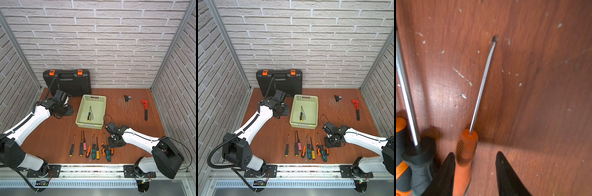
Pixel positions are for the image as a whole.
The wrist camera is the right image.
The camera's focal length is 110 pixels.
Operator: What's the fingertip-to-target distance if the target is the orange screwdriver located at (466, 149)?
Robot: 0.6 in
